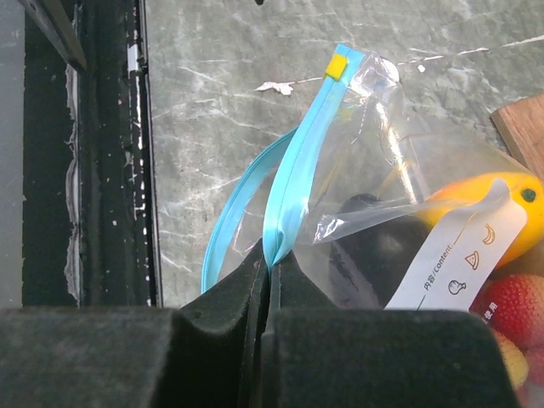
Q: Check which of the spot at (194, 17) and the spot at (79, 63) is farther from the camera.
A: the spot at (194, 17)
Q: If you measured from the camera, would the spot at (530, 237) or the spot at (110, 88) be closer?
A: the spot at (530, 237)
Q: Which of the spot at (98, 252) or the spot at (256, 191) is the shorter distance from the camera?
A: the spot at (256, 191)
